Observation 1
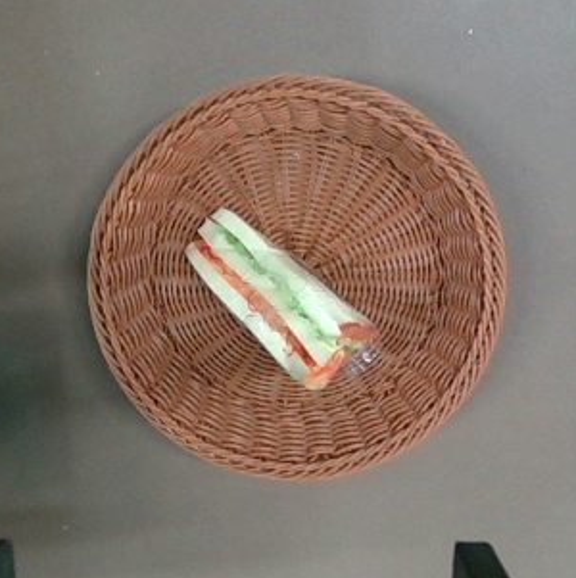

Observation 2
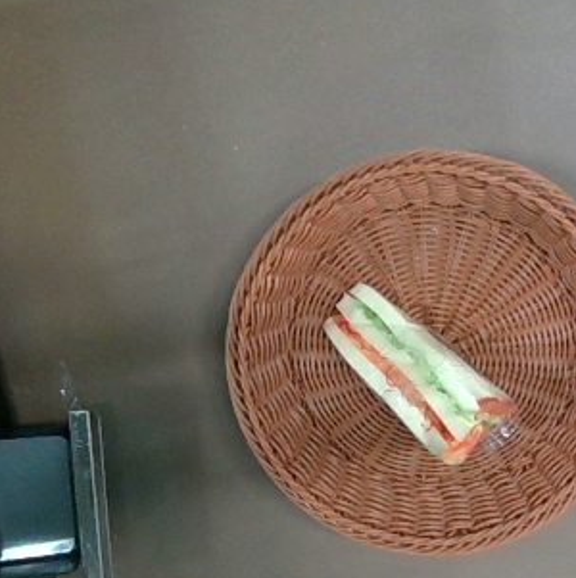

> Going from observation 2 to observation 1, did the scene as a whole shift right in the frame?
No
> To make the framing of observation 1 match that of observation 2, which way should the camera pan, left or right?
Left
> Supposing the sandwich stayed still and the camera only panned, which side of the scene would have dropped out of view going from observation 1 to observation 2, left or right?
Right
